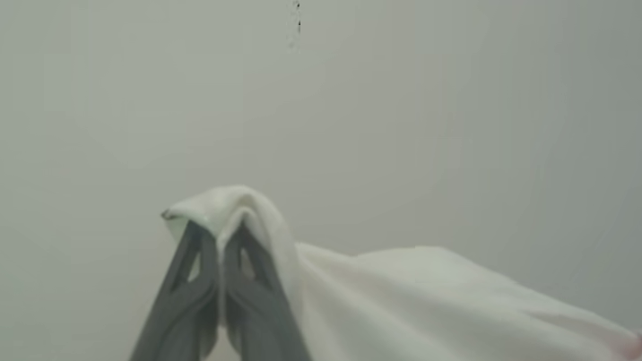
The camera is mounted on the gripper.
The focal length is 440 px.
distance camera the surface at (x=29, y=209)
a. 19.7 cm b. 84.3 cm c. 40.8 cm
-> c.
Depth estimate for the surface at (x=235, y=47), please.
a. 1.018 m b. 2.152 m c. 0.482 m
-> c.
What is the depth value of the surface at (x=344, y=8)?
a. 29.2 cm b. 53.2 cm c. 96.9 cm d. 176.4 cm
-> b.
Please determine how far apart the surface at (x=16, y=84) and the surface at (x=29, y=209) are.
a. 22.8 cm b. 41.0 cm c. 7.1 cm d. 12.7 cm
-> d.
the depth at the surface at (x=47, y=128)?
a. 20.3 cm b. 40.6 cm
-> b.
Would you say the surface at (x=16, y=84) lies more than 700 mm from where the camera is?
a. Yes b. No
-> b.
